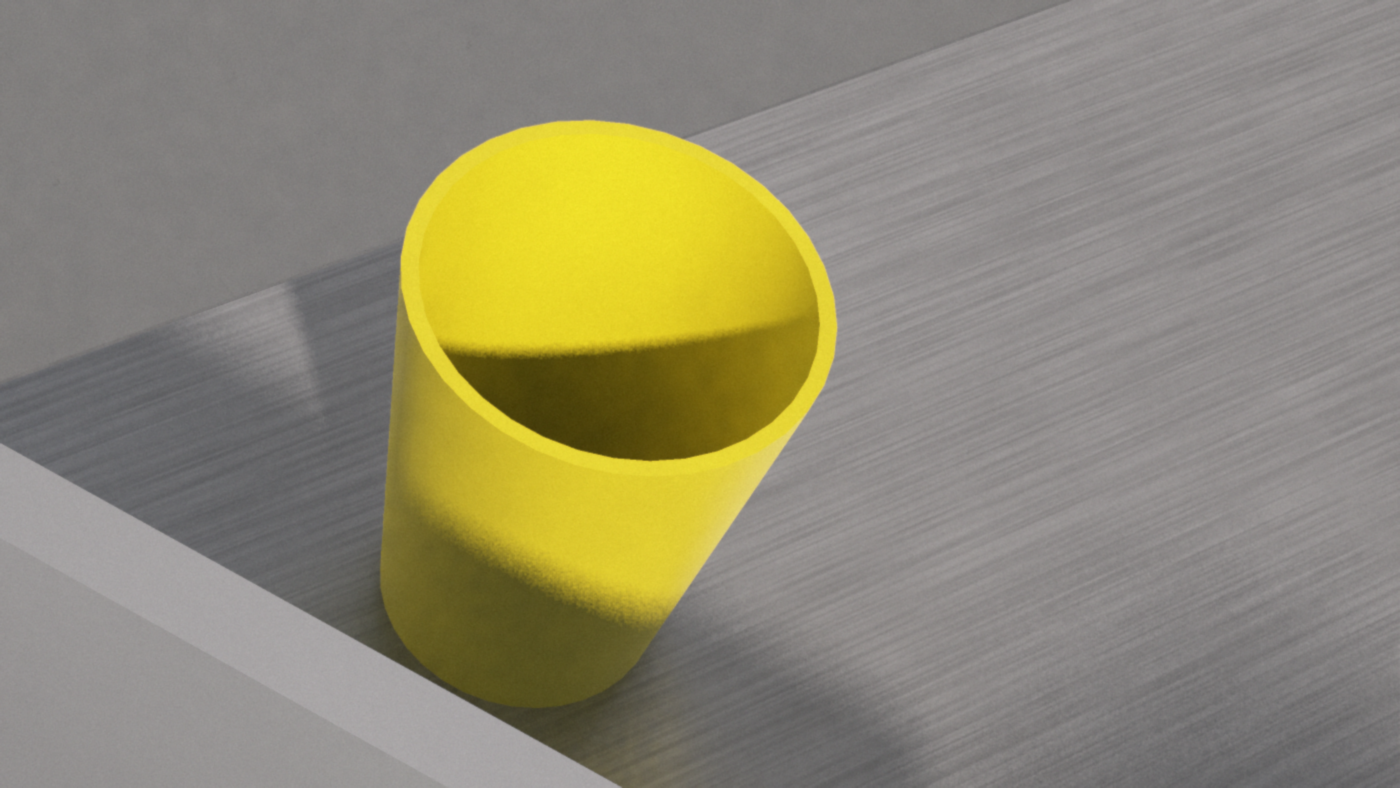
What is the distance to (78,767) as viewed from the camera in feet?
1.711

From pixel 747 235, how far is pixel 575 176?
0.032 meters

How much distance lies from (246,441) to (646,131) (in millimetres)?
107

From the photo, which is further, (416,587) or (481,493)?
(416,587)

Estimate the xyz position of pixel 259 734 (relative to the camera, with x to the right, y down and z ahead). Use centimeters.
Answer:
(-5.7, 4.4, 49.5)

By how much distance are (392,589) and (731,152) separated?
5.57 inches

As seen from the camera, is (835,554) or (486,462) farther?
(835,554)

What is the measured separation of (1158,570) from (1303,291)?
85 millimetres

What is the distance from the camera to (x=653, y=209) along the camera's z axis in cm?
67.2

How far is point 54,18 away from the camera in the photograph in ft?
5.734

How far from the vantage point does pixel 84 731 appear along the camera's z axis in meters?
0.514

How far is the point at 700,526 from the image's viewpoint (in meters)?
0.646

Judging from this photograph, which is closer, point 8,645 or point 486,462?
point 8,645

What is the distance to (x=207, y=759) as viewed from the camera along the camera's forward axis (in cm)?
50.5

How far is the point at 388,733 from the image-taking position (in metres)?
0.486

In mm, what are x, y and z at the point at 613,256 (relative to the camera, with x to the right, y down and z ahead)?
(-15, -24, 681)

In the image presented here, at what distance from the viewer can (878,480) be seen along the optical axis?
0.745m
